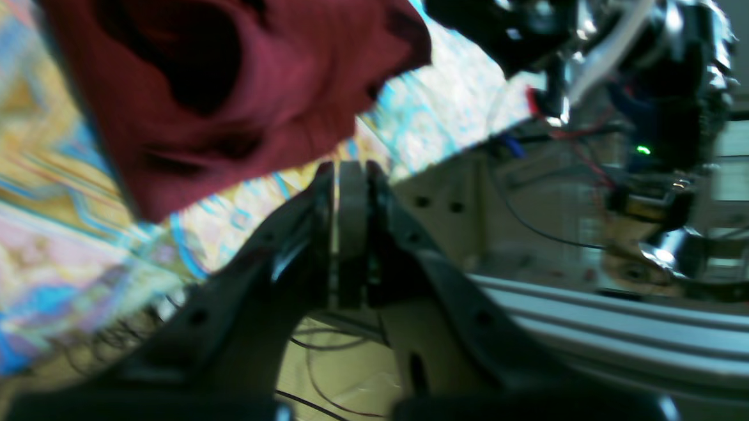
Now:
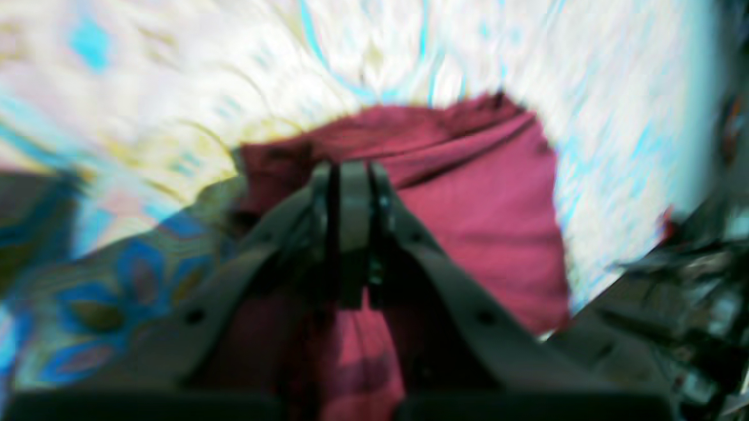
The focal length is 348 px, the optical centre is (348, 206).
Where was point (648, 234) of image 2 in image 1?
[513, 107]
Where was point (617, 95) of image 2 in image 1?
out of view
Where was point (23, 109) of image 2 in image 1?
out of view
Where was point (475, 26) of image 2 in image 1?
out of view
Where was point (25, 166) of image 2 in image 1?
out of view
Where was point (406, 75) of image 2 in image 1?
out of view
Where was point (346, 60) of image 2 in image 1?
out of view
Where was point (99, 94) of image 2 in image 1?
out of view
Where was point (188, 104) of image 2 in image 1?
out of view
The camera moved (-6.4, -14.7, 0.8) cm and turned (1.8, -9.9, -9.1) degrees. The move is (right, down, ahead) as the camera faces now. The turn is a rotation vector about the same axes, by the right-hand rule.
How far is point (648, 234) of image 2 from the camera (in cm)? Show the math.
Same point in image 1: (513, 107)
Lens distortion: small
Corrected for the turn = (513, 107) rotated by (-1.8, 9.9, 9.1) degrees = (607, 144)
Shift in y = 144 - 234 = -90 px
Pixels from centre = 144 - 206 = -62 px
Depth = (focal length * move down - pixels from centre * move ahead) / shift = (348 * (-14.7) - (-62) * 0.8) / (-90) = (-5115.6 - (-49.6)) / (-90) = -5066 / (-90) = 56.3 cm
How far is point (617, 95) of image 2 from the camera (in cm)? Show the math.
Same point in image 1: out of view, so can't triangulate
Depth by eye ~ 40.6 cm
